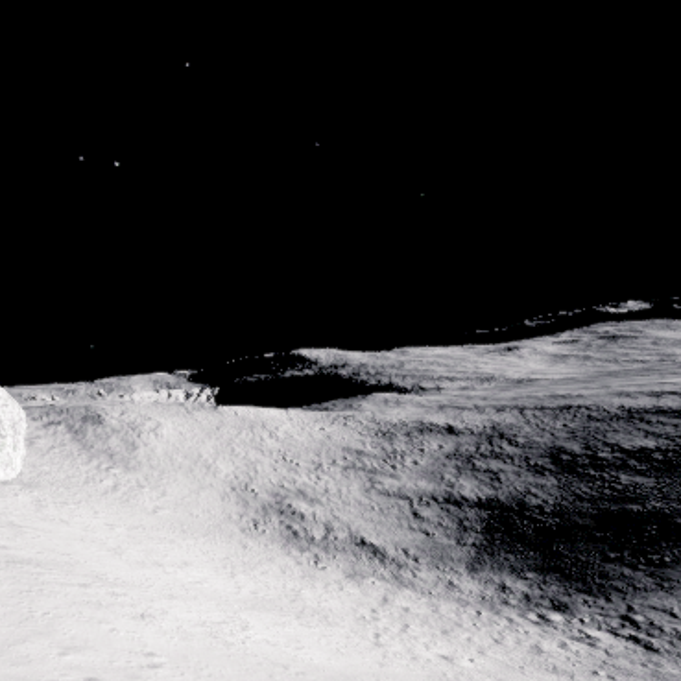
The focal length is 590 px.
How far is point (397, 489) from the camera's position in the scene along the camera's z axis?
6206 centimetres

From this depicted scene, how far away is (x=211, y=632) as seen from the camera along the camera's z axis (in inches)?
755

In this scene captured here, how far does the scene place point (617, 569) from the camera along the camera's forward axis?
133 ft

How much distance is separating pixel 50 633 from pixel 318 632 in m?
13.8

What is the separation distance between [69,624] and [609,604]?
32671mm

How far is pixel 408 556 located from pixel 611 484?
22863 millimetres

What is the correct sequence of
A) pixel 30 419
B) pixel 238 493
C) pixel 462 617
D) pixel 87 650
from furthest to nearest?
pixel 30 419 > pixel 238 493 > pixel 462 617 > pixel 87 650

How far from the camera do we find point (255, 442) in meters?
74.7

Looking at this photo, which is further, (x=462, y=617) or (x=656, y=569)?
(x=656, y=569)

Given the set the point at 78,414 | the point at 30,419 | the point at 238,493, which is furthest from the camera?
the point at 78,414

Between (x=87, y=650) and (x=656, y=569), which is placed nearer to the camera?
(x=87, y=650)

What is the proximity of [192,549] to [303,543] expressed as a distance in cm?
1092

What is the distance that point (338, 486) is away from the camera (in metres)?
62.4

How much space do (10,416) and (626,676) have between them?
45.9 metres

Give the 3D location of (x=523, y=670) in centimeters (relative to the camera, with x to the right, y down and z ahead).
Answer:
(808, 1495, 2554)

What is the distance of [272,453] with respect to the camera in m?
71.5

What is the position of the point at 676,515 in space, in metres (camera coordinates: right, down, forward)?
(26.65, 14.48, 47.44)

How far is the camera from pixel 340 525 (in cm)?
5288

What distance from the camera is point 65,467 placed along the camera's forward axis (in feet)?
172

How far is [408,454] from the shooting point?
7473 cm

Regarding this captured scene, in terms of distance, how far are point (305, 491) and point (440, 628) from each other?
29564mm

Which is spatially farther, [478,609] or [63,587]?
[478,609]

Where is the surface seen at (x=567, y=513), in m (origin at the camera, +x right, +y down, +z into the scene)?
(20.07, 15.99, 52.50)
